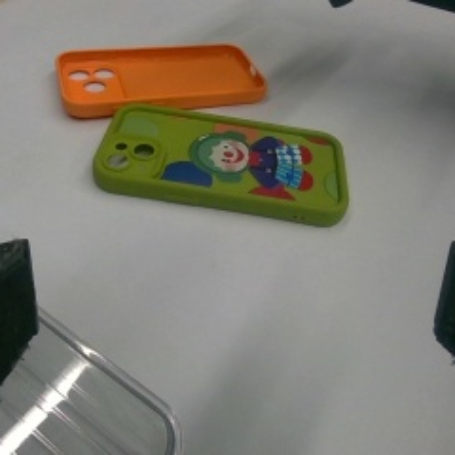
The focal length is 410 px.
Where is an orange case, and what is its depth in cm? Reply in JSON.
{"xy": [162, 78], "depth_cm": 32.3}
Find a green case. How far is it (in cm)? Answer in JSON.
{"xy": [220, 163], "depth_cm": 24.9}
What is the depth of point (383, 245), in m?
0.23
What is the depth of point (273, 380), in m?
0.18
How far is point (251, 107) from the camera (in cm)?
31.0
